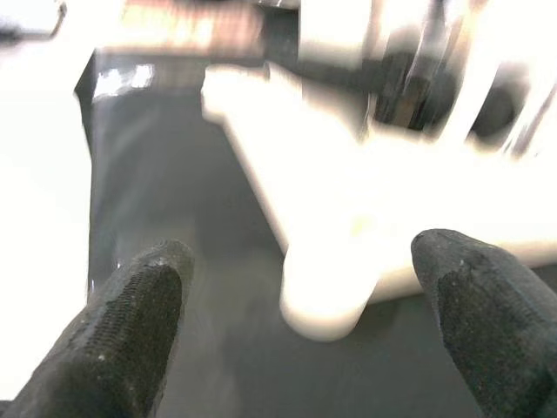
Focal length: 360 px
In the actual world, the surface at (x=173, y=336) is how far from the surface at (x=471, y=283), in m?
0.066 m.

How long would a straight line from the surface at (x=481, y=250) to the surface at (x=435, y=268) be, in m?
0.013 m.

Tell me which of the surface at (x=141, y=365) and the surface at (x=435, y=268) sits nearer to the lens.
The surface at (x=141, y=365).

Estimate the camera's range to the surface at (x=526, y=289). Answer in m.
0.066 m.

